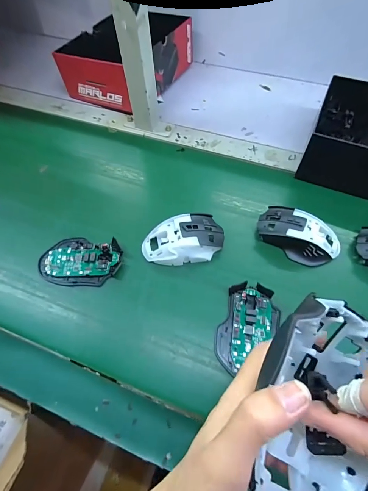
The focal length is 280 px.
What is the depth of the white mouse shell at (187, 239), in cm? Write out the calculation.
Edges: (141, 246), (224, 233)
True span ≈ 11.9 cm
Apparent span = √((224 - 141)² + (246 - 233)²) = 84 px
Distance = focal length × true span / apparent span = 280 × 11.9 / 84 = 39.7 cm
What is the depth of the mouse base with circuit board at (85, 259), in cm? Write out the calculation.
Edges: (38, 261), (121, 261)
True span ≈ 11.7 cm
Apparent span = 121 - 38 = 83 px
Distance = focal length × true span / apparent span = 280 × 11.7 / 83 = 39.5 cm
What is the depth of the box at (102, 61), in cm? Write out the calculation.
Edges: (69, 96), (191, 19)
True span ≈ 31.1 cm
Apparent span = √((191 - 69)² + (96 - 19)²) = 144 px
Distance = focal length × true span / apparent span = 280 × 31.1 / 144 = 60.5 cm
